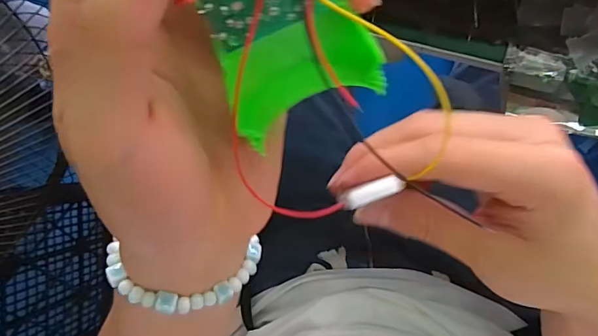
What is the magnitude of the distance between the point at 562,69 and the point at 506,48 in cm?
3.6

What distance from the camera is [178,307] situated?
0.185 m

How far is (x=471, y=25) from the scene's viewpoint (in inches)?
11.25

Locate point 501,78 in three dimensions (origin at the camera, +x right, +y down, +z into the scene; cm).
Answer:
(13.2, -5.9, 28.6)

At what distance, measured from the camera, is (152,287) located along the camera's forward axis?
185mm

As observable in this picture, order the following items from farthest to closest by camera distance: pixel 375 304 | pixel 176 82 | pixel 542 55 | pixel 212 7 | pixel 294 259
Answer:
pixel 294 259
pixel 375 304
pixel 542 55
pixel 176 82
pixel 212 7

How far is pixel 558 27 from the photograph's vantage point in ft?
0.890

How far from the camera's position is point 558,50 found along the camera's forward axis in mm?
275

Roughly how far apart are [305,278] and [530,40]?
10.07 inches

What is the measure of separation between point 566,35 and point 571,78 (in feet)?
0.089

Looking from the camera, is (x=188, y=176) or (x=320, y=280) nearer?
(x=188, y=176)

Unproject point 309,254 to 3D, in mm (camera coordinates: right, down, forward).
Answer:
(10, 86, 434)

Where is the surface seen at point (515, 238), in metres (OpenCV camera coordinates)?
(0.086, 0.028, 0.174)

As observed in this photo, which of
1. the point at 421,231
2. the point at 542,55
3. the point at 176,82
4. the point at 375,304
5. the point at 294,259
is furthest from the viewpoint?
the point at 294,259

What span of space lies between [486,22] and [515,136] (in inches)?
5.45

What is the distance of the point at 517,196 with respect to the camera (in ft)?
0.534

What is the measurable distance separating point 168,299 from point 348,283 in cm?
21.7

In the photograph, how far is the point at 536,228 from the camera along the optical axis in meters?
0.168

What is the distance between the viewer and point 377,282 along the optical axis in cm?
36.8

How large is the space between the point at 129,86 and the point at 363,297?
0.970ft

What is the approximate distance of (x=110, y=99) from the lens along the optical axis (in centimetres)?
11.1

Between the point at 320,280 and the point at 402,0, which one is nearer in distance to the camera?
the point at 402,0

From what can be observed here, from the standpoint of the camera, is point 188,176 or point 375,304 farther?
point 375,304
